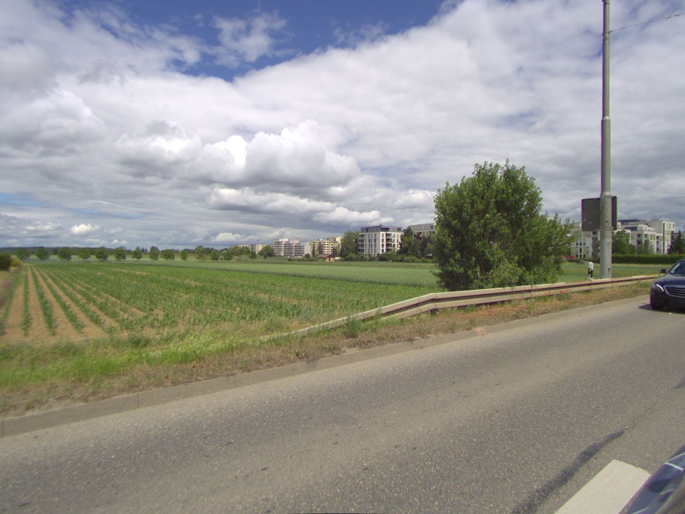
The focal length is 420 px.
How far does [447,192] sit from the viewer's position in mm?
10597

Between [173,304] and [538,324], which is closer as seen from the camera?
[538,324]

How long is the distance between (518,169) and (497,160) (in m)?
0.74

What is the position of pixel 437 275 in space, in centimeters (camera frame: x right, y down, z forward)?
(250, 47, 1122)

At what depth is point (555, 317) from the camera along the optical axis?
984 centimetres

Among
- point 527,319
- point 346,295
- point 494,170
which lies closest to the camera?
point 527,319

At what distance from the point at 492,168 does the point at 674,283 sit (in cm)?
625

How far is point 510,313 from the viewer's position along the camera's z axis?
8950 millimetres

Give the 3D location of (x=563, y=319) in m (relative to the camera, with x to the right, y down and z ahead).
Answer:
(4.97, 1.35, 9.65)

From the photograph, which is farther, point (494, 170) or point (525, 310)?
point (494, 170)

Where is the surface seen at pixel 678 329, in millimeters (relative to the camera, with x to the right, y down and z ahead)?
(6716, 1387, 8606)

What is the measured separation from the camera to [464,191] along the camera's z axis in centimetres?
1026

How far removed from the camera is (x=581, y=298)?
11.9 meters

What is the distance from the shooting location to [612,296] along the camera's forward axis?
12809mm

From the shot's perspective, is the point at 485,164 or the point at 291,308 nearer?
the point at 485,164

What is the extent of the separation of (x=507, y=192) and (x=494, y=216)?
0.80 m

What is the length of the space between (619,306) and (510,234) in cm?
371

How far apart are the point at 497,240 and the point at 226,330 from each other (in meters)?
8.29

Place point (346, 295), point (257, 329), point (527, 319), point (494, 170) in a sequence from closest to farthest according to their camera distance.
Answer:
1. point (527, 319)
2. point (494, 170)
3. point (257, 329)
4. point (346, 295)

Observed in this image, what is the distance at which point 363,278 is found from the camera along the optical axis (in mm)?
41058

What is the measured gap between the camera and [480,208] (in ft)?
33.3

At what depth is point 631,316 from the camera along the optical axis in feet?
33.7

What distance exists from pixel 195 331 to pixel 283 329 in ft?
9.30
